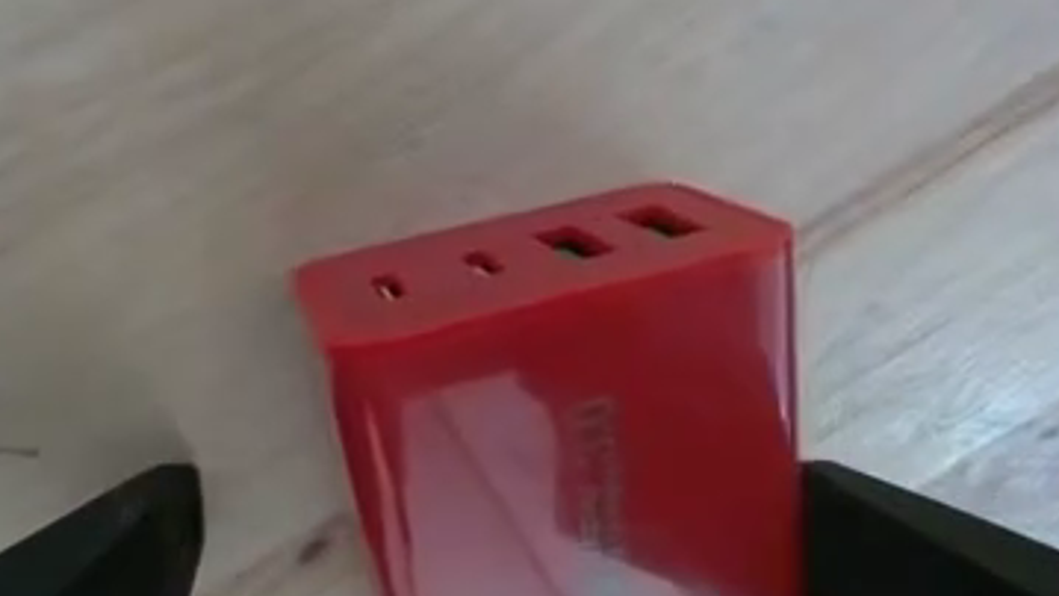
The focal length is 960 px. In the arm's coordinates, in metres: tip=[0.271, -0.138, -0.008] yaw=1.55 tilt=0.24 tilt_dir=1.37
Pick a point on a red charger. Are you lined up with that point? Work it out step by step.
Red charger: at (582, 529)
Spot straight below the gripper: (485, 495)
Error right in the image ≈ 0.002 m
Error up in the image ≈ 0.009 m (measured parallel to the ground, though from here the point appears below the landing spot)
Image right, in the arm's axes = (cos(yaw), sin(yaw)) = (cos(1.55), sin(1.55)) = (0.021, 1.000)
Image up, in the arm's axes = (-sin(yaw), cos(yaw)) = (-1.000, 0.021)
Move = error right × image right + error up × image up = 0.002 × (0.021, 1.000) + 0.009 × (-1.000, 0.021) = (-0.009, 0.002) m
Goal = tip + move = (0.271, -0.138) + (-0.009, 0.002) = (0.262, -0.136) m
Length of the move = √((-0.009)² + 0.002²) = 0.009 m
Lined up (within 0.02 m)? 0.009 < 0.02, so yes
